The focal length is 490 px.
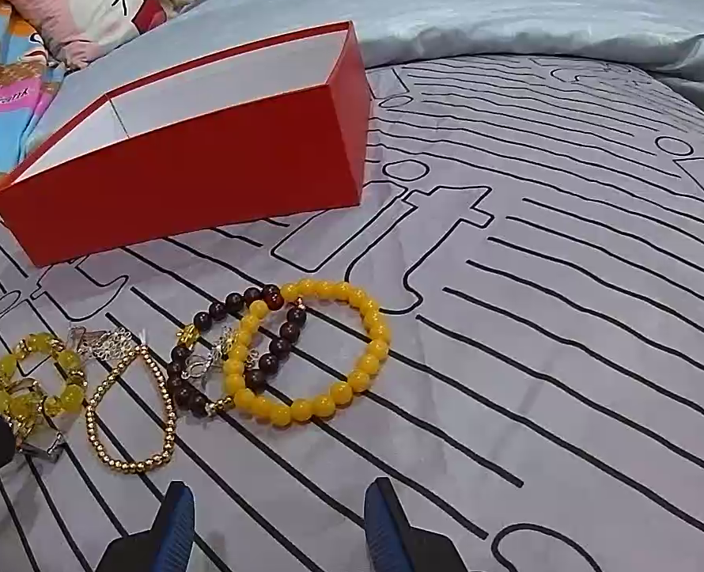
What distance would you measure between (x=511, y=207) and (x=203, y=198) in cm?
15.6

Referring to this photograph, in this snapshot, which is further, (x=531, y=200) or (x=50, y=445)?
(x=531, y=200)

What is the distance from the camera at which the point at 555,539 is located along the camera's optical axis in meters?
0.113

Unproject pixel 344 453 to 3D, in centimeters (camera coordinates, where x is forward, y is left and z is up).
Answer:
(14.7, 0.2, -5.2)

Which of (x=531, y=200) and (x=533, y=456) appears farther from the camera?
(x=531, y=200)

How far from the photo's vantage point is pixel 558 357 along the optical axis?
158 millimetres

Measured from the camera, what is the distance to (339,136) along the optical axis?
22.5cm

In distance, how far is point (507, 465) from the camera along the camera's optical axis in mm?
133

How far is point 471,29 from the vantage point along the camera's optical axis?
1.334 feet

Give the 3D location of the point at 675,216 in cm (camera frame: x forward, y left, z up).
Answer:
(20.3, -16.0, 4.1)

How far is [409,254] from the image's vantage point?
0.703ft

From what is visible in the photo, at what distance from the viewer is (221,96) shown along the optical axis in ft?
1.278

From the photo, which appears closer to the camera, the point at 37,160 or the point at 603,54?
the point at 37,160

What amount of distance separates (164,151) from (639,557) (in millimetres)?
257

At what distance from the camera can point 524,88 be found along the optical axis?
0.343 meters

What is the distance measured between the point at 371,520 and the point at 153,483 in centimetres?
8.4

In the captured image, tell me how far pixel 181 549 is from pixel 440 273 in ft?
0.478
